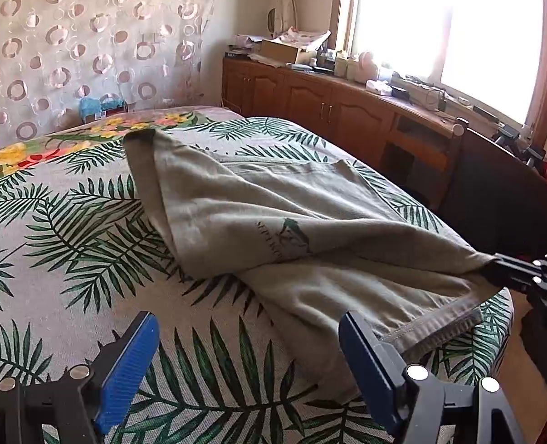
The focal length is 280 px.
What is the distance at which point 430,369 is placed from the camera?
5.91 inches

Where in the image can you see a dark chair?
[504,195]

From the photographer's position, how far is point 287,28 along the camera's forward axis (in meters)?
1.819

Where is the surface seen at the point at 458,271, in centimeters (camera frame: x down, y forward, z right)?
(3.7, 19.5, 15.5)

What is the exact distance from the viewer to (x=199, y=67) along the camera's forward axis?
1.958 metres

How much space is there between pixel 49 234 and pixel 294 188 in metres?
0.239

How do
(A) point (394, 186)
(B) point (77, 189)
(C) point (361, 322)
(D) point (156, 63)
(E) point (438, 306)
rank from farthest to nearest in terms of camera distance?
(D) point (156, 63), (A) point (394, 186), (B) point (77, 189), (E) point (438, 306), (C) point (361, 322)

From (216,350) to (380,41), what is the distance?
211.1 centimetres

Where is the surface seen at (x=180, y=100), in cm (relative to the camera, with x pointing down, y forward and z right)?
(-98.4, 201.5, -71.5)

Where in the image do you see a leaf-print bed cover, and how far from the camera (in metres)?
(73, 258), 0.176 metres

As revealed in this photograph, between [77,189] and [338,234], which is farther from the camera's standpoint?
[77,189]

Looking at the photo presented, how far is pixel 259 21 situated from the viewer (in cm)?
199.5

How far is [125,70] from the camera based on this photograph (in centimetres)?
160.7

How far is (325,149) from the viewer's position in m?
0.395

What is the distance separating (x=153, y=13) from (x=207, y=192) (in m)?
2.089

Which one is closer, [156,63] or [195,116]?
[195,116]

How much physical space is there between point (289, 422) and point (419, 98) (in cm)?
170.1

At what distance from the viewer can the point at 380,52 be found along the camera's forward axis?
1.592m

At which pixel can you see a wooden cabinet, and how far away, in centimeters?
(323, 99), 149.8 centimeters

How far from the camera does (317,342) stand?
143 millimetres
